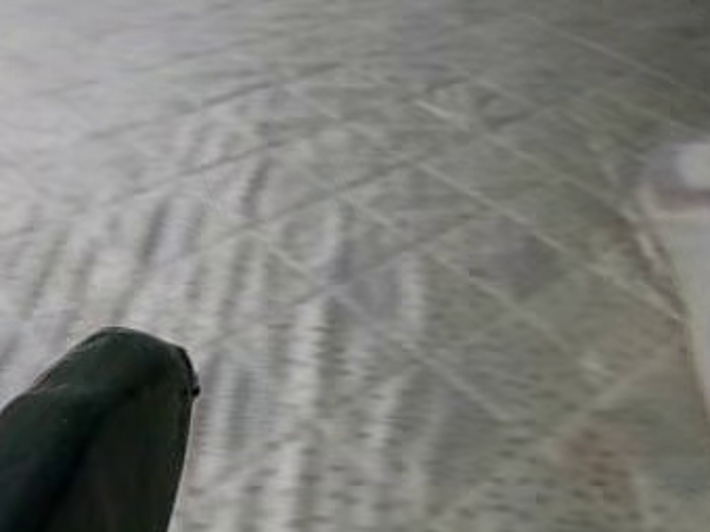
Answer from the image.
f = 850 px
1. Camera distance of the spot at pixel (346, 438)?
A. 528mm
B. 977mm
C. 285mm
A. 528mm
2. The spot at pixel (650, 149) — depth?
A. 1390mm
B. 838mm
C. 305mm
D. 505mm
B. 838mm
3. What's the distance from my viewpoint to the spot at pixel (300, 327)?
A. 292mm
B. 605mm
B. 605mm
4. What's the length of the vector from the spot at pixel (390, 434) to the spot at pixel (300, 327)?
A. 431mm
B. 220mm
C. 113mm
C. 113mm
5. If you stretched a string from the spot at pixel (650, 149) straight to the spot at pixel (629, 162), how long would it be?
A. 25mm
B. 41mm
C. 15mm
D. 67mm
B. 41mm
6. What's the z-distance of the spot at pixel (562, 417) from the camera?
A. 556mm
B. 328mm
A. 556mm
